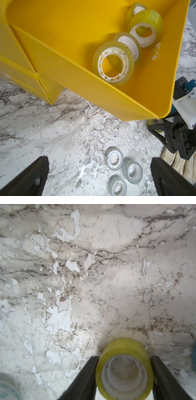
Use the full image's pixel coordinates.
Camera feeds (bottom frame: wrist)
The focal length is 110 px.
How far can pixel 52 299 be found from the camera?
0.109 m

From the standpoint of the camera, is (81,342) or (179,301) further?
(81,342)

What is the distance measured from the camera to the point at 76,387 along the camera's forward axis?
6.6 centimetres

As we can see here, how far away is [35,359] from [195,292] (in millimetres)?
156

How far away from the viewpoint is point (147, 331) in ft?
0.289

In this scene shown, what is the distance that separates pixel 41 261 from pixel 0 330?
0.076 meters

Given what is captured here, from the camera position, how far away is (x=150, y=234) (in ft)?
0.259

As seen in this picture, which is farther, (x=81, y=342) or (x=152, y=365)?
(x=81, y=342)

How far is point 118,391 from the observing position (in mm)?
87

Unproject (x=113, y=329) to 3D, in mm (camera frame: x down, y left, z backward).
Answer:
(23, -15, -96)

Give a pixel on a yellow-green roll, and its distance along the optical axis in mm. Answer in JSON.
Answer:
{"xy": [123, 349], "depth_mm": 79}

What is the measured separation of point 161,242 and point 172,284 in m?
0.032

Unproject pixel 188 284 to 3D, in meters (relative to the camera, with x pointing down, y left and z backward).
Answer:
(-0.013, -0.072, -0.074)

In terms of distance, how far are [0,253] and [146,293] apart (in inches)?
5.19

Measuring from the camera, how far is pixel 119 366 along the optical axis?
0.098 meters

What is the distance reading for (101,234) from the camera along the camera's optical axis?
0.090 m

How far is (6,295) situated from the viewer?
0.122 m

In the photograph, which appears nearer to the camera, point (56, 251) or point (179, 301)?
point (179, 301)
